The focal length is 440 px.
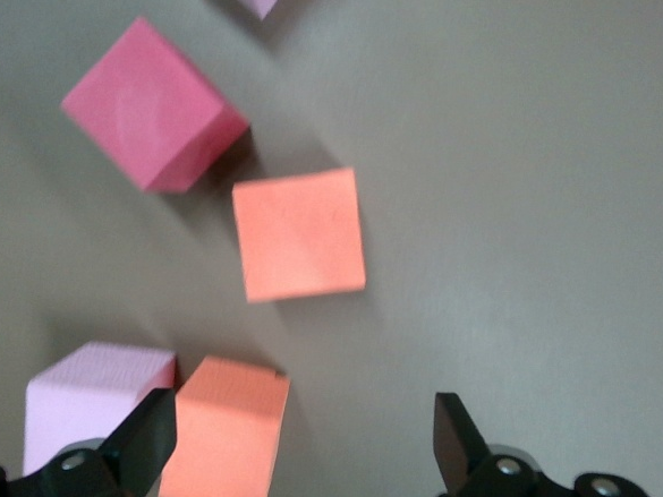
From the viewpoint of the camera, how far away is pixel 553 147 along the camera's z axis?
10.72 inches

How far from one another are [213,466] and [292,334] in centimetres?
9.0

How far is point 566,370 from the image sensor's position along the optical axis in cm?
29.1

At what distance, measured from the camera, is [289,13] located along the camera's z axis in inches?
10.42

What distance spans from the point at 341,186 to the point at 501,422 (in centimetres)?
20.1

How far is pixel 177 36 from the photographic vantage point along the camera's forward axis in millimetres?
268

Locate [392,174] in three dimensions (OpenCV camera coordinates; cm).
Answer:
(3.8, -4.6, 27.6)

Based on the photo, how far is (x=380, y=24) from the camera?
0.265 m

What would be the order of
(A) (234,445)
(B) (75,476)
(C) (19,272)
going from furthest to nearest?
(C) (19,272)
(A) (234,445)
(B) (75,476)

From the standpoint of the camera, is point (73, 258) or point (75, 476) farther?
point (73, 258)

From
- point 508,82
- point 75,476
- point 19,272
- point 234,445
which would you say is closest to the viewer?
point 75,476

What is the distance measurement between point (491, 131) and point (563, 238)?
0.272 ft

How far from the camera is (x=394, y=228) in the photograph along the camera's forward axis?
0.281 metres

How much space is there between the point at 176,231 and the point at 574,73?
0.267 m

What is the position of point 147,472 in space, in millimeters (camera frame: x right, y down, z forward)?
(-54, 67, 129)

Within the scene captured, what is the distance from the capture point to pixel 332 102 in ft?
0.890

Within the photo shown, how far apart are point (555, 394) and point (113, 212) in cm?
31.6

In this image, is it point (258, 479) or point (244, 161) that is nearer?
point (258, 479)

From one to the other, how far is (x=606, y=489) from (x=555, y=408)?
227mm

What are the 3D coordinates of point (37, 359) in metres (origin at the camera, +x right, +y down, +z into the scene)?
(-0.199, 0.075, 0.296)

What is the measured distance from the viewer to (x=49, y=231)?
28.5cm

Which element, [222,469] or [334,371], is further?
[334,371]

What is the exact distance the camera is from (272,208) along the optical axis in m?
0.221
